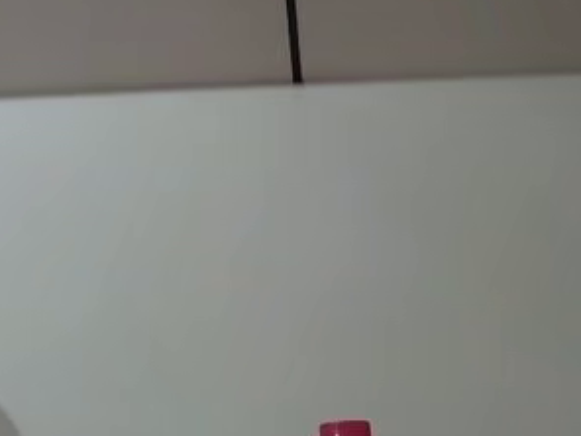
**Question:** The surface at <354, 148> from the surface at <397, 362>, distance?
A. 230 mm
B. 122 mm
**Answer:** B.

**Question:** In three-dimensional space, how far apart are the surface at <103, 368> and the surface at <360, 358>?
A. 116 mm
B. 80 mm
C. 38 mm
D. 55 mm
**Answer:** A.

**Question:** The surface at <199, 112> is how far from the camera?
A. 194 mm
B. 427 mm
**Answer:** B.

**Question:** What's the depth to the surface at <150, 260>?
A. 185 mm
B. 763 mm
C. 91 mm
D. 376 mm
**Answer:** D.

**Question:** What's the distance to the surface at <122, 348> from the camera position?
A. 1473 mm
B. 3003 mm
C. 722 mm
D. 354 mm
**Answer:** D.

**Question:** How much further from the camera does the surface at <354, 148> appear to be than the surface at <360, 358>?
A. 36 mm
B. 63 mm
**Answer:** B.

